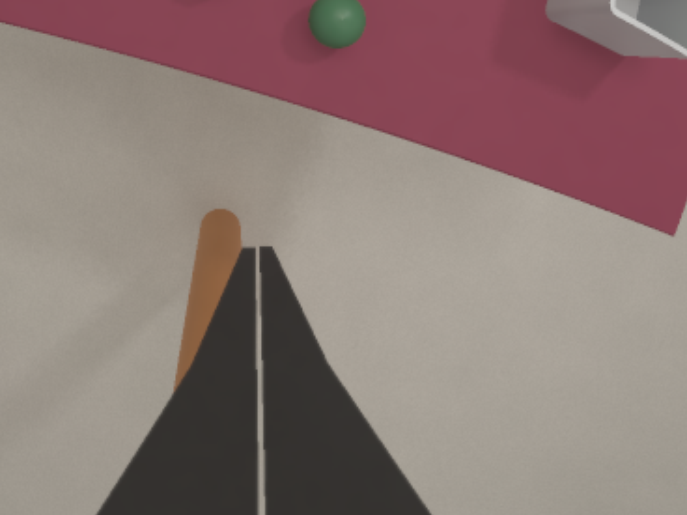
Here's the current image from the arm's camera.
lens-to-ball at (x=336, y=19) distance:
35.2 centimeters
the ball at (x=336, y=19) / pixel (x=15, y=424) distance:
145.7 centimeters
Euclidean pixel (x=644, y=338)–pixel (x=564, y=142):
144.7 centimeters
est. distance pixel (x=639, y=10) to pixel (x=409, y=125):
23.9 centimeters
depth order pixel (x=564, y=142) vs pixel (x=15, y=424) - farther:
pixel (x=15, y=424)
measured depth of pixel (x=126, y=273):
125.9 centimeters
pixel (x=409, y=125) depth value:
42.6 centimeters
